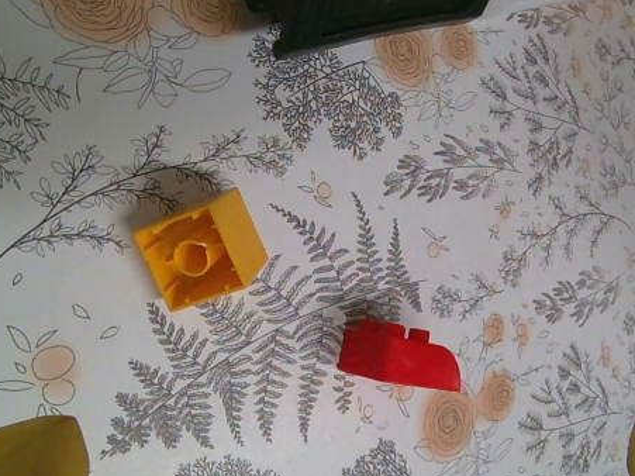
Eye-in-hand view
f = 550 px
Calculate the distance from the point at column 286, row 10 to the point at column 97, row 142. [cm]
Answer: 8.0 cm.
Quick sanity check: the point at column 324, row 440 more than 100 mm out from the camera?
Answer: Yes.
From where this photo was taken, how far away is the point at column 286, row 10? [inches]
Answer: 7.5 in.
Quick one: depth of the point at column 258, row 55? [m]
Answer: 0.230 m.
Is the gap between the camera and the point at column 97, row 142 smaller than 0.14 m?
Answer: No.
